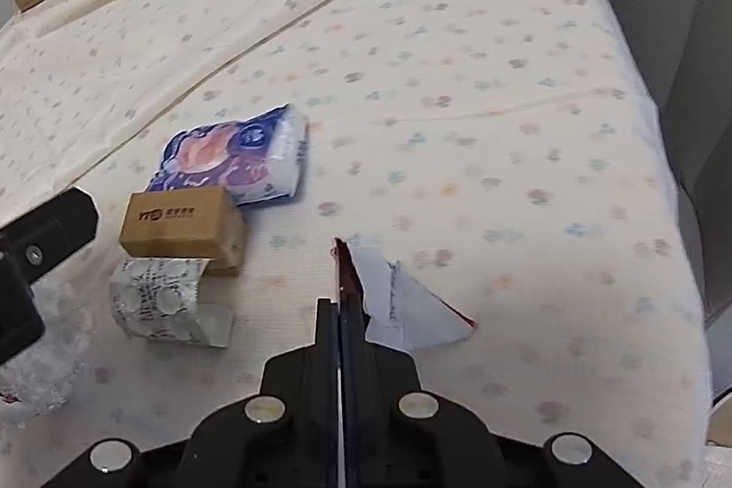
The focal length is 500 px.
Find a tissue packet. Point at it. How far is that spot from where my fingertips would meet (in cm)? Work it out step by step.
Where the fingertips would meet: at (334, 319), depth ≈ 12.9 cm
Tissue packet: at (251, 158), depth ≈ 21.1 cm
Ahead = object depth − fingertip depth = 21.1 − 12.9 = 8.2 cm
Right of the fingertips ≈ -3.5 cm
Down from the fingertips ≈ -4.7 cm
Distance = √(ahead² + right² + down²) = √(8.2² + (-3.5)² + (-4.7)²) = 10.1 cm
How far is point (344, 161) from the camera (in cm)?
22.8
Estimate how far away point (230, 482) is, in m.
0.060
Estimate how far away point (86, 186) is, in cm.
27.0
